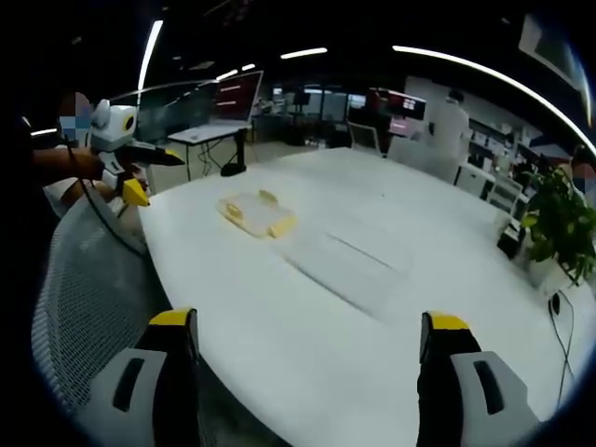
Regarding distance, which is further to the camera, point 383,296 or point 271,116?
point 271,116

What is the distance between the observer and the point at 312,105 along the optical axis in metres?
4.210

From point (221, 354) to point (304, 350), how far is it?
95mm

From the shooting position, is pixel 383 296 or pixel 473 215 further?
pixel 473 215

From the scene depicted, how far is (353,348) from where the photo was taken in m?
0.194

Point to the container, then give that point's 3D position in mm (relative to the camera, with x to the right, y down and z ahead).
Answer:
[256,212], at (-109, -29, 425)

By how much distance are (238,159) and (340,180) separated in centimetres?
55.9

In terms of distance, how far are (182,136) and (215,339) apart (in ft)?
2.539

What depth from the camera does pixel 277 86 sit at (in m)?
4.183

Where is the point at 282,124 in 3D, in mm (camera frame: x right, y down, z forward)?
(-614, -2661, 4643)

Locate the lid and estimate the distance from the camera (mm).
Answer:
[349, 261], 321 mm

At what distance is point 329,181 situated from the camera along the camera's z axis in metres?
0.626

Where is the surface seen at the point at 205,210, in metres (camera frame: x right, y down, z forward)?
(-0.238, -0.036, 0.421)

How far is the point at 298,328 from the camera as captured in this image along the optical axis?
0.707ft

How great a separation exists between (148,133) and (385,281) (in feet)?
17.161

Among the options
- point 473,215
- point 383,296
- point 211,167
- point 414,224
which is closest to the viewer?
point 383,296

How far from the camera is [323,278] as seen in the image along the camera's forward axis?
0.939 ft

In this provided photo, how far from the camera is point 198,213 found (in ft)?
1.346

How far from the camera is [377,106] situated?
1.965 m
